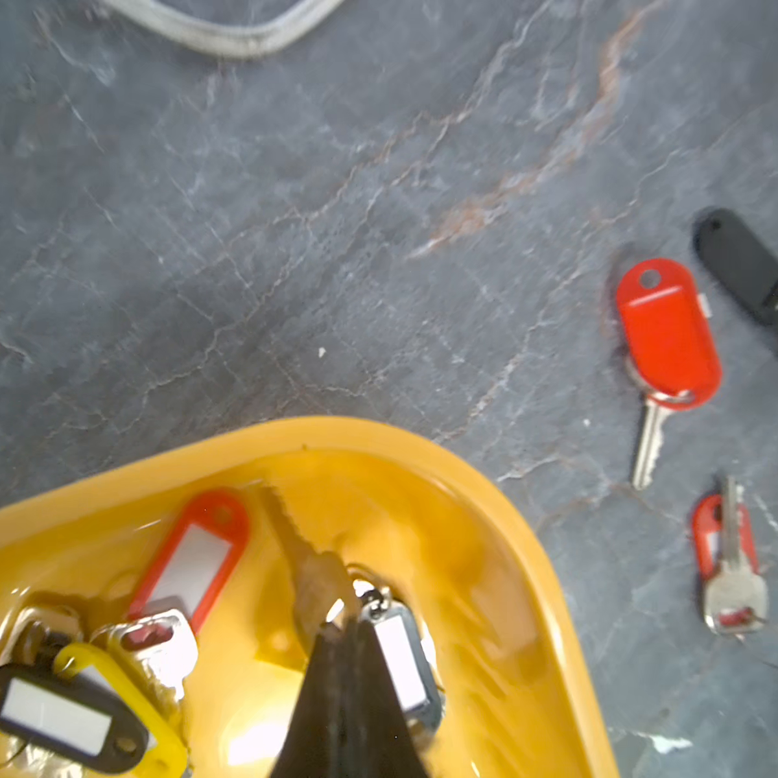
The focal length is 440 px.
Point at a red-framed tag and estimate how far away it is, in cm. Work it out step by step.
Position in the image: (202, 549)
Edges: (162, 545), (226, 581)
Size in pixels = sqrt((226 - 162)^2 + (581 - 545)^2) = 73 px
Real size: about 2.2 cm
Depth = focal length * real size / size in pixels = 440 * 2.2 / 73 = 13.3 cm
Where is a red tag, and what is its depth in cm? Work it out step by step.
Position in the image: (673, 352)
Edges: (646, 261), (690, 408)
Size in pixels = sqrt((690 - 646)^2 + (408 - 261)^2) = 153 px
Real size: about 4.9 cm
Depth = focal length * real size / size in pixels = 440 * 4.9 / 153 = 14.1 cm
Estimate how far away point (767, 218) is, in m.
0.166
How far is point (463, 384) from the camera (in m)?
0.150
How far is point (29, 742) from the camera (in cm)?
12.3
